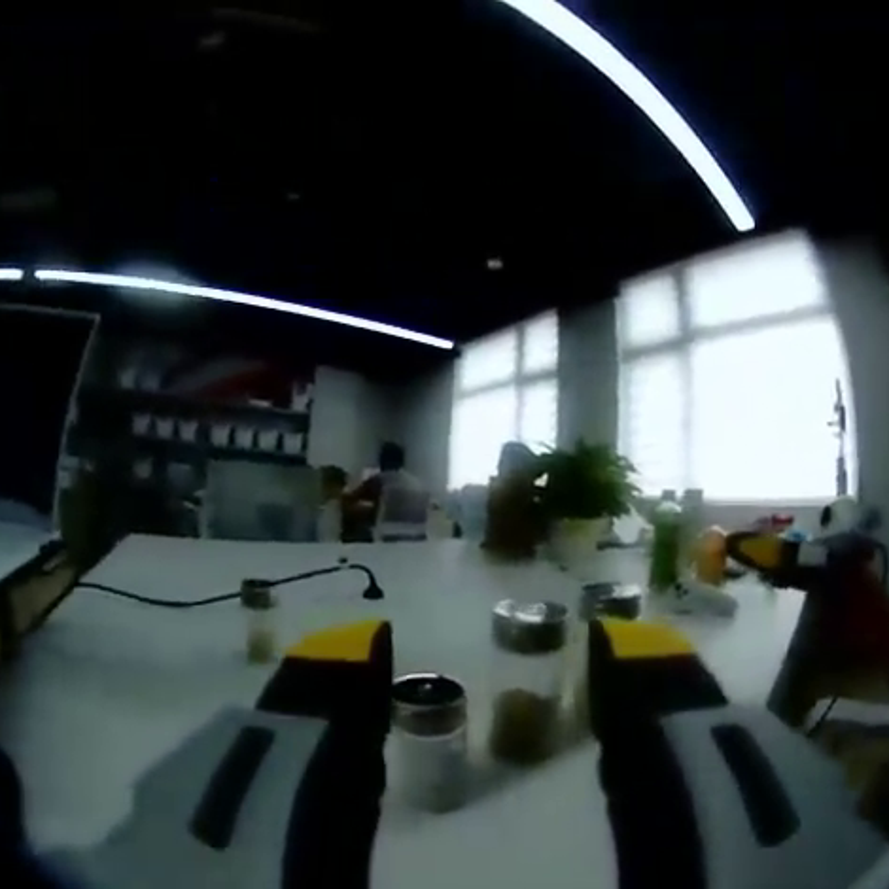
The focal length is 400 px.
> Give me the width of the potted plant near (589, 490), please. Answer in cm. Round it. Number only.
28
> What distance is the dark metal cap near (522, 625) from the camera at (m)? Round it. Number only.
0.24
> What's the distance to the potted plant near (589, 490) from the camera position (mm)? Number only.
1123
